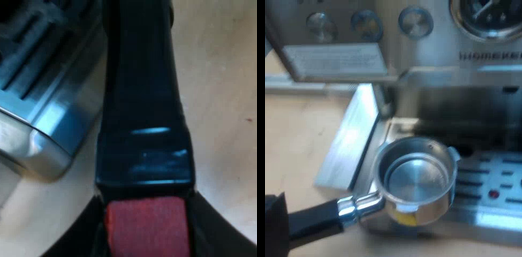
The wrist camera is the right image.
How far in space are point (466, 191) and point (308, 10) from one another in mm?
241

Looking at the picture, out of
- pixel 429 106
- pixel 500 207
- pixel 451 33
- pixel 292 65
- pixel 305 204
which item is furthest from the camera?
pixel 305 204

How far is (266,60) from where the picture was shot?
692 mm

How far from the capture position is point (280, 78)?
60.6 centimetres

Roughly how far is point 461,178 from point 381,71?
0.610 ft

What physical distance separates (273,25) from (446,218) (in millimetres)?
244

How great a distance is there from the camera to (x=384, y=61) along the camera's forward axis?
216 millimetres

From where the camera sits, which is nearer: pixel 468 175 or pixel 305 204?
pixel 468 175

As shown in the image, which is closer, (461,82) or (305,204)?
(461,82)

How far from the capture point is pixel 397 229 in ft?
1.280

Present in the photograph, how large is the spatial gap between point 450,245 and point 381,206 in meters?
0.151

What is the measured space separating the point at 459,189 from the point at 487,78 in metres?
0.177

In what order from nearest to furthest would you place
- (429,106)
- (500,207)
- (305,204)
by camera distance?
1. (500,207)
2. (429,106)
3. (305,204)

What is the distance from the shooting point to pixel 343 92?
52.4 centimetres

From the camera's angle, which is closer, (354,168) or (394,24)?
(394,24)

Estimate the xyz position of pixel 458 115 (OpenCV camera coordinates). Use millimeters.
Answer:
(81, -16, 406)

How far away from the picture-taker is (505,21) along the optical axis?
0.177 m

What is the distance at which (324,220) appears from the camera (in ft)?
0.803

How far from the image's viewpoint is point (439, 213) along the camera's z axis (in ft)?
0.838

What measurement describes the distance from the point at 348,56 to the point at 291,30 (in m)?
0.039

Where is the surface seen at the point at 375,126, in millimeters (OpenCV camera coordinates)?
(-24, -3, 447)

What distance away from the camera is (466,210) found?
0.338 m

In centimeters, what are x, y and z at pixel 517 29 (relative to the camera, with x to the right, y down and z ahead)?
(6.7, -5.3, 17.6)
